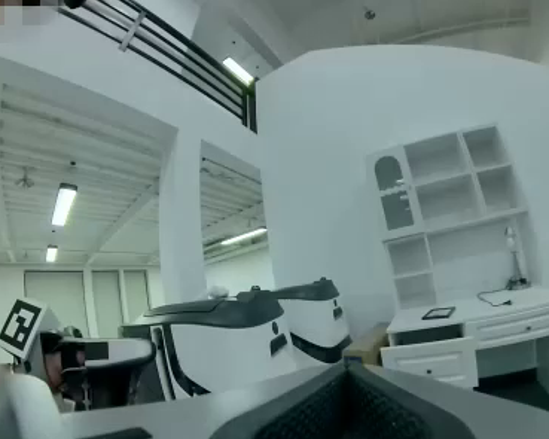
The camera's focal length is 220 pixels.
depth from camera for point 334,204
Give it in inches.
about 75.8 in

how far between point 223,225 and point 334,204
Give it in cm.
about 344.2 cm

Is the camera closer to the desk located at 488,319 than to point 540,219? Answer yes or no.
yes

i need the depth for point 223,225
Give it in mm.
about 4971 mm

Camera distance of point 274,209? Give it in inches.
about 93.1 in

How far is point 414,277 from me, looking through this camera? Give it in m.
about 1.361 m

